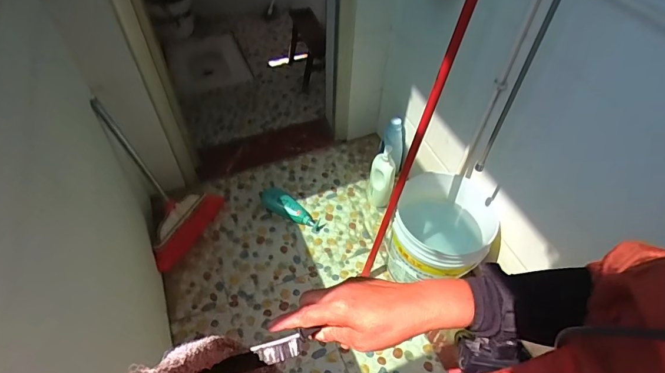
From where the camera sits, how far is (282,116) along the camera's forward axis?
2.009 m

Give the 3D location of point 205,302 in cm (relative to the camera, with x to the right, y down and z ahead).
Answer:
(-44.6, 40.7, 140.4)

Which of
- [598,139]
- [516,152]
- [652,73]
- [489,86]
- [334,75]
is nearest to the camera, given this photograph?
[652,73]

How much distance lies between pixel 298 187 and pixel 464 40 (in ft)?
3.132

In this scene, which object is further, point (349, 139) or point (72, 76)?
point (349, 139)

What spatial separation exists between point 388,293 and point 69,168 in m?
1.194

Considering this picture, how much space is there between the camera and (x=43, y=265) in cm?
123.5

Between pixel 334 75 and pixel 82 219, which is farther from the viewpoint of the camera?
pixel 334 75

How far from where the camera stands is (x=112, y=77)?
1233mm

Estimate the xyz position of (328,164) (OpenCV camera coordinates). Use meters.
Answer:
(-0.016, -0.102, 1.828)

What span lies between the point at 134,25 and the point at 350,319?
1182 millimetres

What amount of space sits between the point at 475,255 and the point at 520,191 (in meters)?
0.233

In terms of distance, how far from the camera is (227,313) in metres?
1.357

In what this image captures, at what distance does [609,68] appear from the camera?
89.3cm

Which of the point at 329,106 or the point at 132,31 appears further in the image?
the point at 329,106

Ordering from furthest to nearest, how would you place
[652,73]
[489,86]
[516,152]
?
1. [489,86]
2. [516,152]
3. [652,73]

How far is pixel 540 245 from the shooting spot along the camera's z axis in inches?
45.56

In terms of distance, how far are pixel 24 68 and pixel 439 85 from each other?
1.078 meters

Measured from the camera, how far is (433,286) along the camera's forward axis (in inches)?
15.86

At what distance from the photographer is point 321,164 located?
1833 millimetres

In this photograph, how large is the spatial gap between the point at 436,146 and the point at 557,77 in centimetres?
59.0

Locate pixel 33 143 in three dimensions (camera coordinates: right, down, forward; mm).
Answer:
(-848, -123, 1143)

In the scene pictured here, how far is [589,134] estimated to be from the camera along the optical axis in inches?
39.57
